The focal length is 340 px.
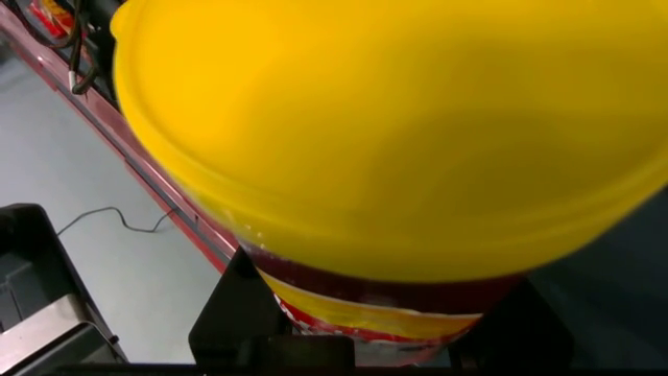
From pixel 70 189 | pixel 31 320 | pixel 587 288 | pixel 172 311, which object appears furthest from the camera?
pixel 70 189

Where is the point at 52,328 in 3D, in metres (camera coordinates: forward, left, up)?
(0.417, 0.341, -0.171)

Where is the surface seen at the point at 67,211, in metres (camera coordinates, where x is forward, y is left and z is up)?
(1.488, 1.158, -0.103)

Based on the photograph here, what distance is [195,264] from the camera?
1284 millimetres

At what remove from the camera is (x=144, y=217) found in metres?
1.420

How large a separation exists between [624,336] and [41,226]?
2.383 ft

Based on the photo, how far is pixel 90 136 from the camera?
1.687 meters

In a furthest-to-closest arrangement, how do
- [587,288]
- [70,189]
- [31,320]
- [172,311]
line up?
[70,189] → [172,311] → [31,320] → [587,288]

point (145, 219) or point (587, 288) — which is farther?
point (145, 219)

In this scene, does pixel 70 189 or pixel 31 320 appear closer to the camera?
pixel 31 320

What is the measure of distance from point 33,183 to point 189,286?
992 mm

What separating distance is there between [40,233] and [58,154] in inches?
57.18

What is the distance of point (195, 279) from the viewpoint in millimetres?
1257

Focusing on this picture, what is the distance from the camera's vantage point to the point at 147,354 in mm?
1146

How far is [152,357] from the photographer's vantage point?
3.736ft

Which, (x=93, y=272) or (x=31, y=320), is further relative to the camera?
(x=93, y=272)

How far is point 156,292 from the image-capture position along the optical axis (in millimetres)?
1257

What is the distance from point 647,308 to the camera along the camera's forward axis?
26.3cm

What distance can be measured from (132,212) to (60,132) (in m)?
0.718

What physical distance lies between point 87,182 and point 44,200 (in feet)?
0.625

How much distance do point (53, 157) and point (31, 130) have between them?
0.262 meters

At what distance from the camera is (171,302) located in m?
1.232

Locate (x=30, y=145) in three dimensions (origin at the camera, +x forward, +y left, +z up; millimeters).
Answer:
(1691, 1495, 209)
